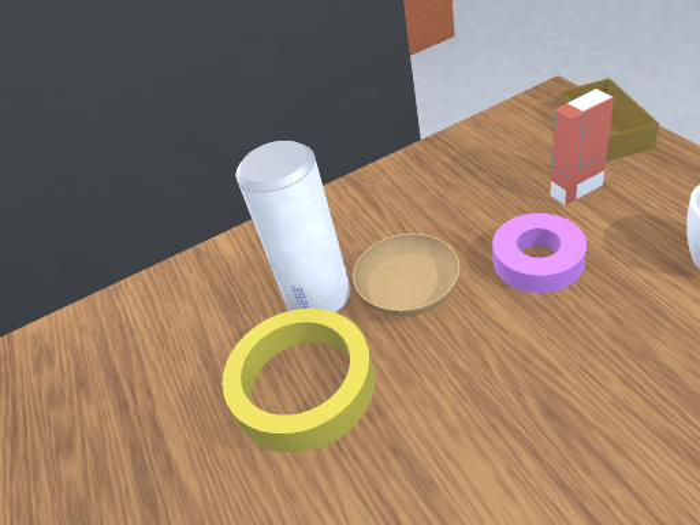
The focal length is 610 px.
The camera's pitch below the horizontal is 43 degrees.
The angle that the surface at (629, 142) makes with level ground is 90 degrees.
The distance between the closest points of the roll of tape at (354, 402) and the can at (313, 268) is 0.6 cm.
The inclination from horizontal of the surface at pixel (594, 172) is 90 degrees.
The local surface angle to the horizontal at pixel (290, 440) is 90 degrees.
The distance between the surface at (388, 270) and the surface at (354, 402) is 13.4 cm.
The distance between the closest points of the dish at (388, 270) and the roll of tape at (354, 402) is 2.3 cm.
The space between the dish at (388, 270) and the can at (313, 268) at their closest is 0.4 cm.
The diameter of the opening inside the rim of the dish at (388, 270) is 7.9 cm.
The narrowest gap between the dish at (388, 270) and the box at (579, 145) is 11.1 cm.
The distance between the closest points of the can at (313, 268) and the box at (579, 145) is 19.0 cm.
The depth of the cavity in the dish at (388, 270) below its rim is 1.4 cm.
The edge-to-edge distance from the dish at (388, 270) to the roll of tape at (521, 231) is 2.7 cm.
